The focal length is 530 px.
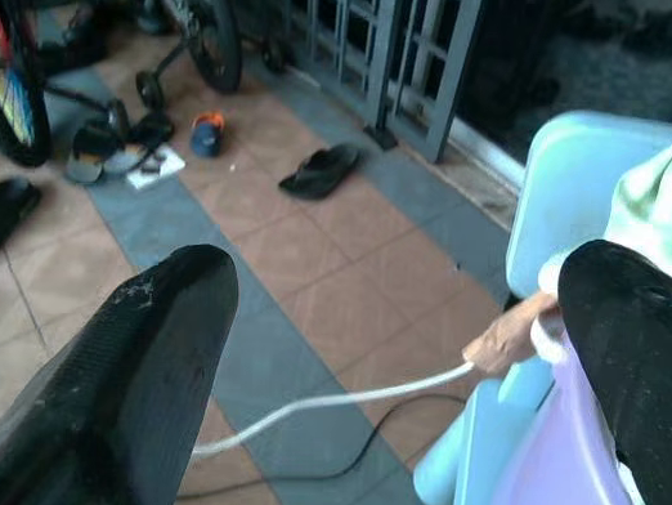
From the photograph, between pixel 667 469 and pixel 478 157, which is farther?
pixel 478 157

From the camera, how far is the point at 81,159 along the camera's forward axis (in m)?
1.231

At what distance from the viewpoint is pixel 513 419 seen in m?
0.598

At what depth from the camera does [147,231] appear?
3.747 feet

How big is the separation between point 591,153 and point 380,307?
69.6 centimetres

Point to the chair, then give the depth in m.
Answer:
(585, 166), 0.399 m

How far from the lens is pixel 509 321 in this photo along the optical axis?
16.30 inches

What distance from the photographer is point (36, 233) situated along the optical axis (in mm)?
1123

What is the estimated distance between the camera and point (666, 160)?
28.8 cm

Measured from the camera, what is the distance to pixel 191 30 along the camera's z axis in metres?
1.343

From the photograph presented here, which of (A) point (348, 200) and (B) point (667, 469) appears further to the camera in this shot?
(A) point (348, 200)

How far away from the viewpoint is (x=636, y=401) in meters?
0.074

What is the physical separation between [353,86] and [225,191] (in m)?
0.457

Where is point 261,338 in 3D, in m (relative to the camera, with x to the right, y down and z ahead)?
(-0.137, 0.161, 1.001)

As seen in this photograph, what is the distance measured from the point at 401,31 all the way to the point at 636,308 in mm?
1270

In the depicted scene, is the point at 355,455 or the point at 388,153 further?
the point at 388,153

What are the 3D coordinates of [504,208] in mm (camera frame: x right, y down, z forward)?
(409, -108, 1245)

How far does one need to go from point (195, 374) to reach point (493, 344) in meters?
0.393
